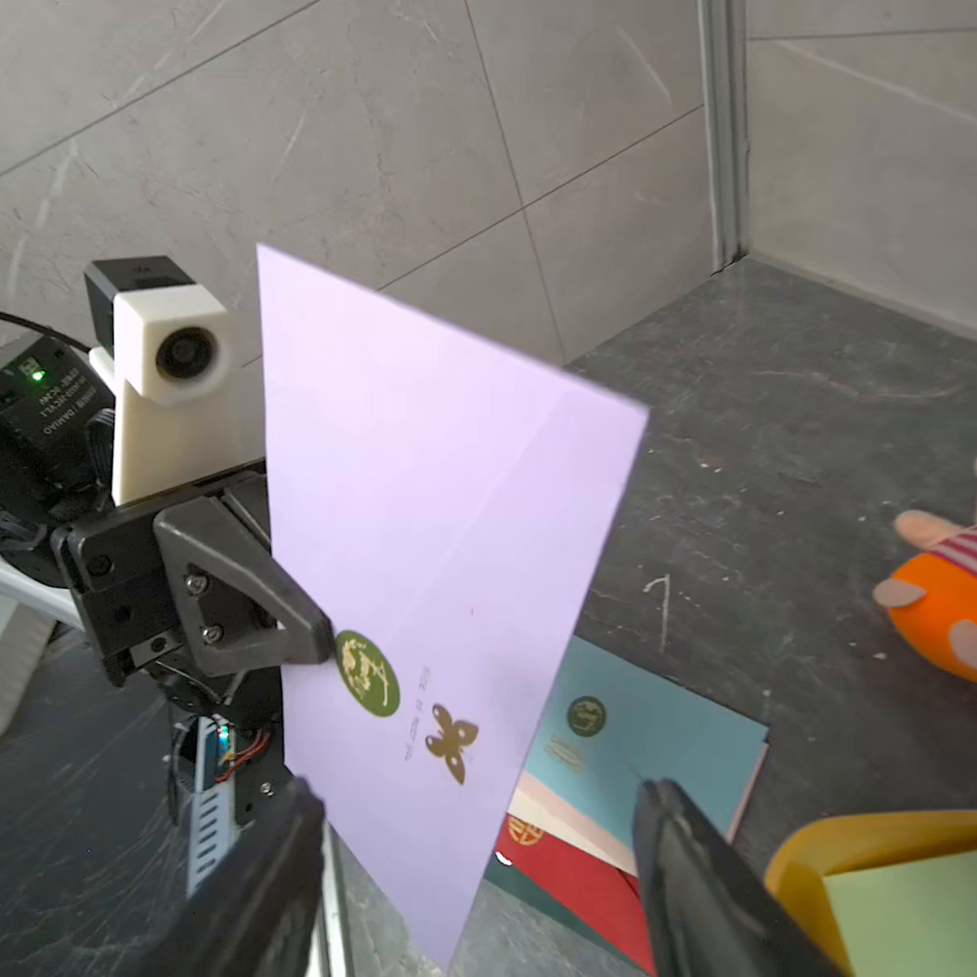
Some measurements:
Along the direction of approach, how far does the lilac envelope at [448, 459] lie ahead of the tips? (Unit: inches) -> 1.8
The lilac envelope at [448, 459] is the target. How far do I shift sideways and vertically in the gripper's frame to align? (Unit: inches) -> 0.4 left / 1.6 up
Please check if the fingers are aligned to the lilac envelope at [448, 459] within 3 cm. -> no
